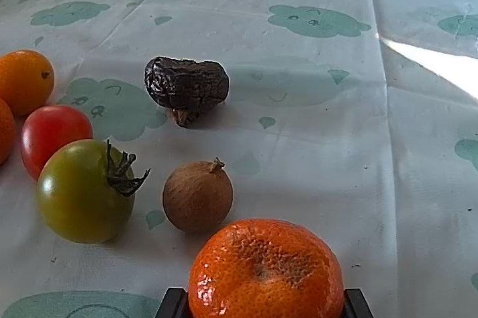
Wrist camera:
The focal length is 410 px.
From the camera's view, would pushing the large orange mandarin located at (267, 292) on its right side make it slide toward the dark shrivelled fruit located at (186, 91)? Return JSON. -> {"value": "yes"}
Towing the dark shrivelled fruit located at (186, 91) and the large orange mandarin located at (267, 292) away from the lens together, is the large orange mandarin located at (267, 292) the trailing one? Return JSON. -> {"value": "yes"}
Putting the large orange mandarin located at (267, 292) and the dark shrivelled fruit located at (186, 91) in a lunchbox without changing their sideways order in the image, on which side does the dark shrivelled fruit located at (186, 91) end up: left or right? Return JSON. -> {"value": "left"}
